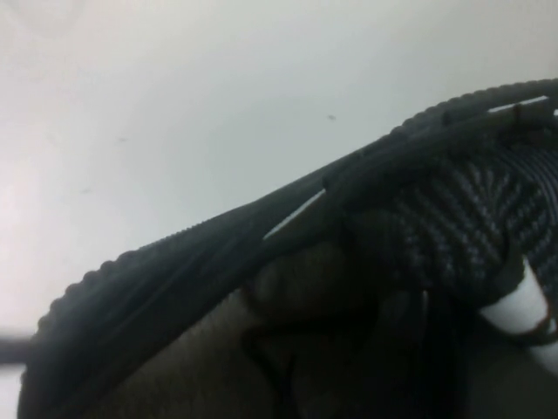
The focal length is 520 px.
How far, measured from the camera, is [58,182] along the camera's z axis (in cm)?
46.9

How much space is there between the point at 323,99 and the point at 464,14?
0.11m

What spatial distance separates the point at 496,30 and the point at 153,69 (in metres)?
0.27

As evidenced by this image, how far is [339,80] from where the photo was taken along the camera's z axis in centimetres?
38.7

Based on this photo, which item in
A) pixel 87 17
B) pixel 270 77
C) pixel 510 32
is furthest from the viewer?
pixel 87 17

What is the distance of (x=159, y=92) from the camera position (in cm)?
44.4

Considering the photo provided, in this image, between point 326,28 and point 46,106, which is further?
point 46,106

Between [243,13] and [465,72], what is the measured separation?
7.09 inches

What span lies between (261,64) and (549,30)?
7.88 inches

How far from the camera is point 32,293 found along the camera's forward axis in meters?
0.46

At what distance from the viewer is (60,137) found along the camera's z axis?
0.47 metres

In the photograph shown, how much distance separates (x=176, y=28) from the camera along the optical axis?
0.45 meters

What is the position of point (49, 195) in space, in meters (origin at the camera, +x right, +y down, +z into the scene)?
(-0.198, -0.018, 0.471)

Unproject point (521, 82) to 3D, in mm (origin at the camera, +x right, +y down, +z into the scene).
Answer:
(161, -86, 342)

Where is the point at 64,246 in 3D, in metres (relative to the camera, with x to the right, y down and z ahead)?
(-0.178, 0.027, 0.456)

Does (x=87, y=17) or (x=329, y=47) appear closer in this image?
(x=329, y=47)

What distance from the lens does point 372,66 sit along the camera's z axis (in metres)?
0.38

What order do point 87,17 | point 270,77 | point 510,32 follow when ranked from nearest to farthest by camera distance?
point 510,32 → point 270,77 → point 87,17

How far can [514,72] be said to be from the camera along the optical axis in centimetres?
34.4

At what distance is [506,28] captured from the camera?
1.149 ft

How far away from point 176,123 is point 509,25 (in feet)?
0.84

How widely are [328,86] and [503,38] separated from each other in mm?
120

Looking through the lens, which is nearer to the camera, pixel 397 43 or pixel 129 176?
pixel 397 43
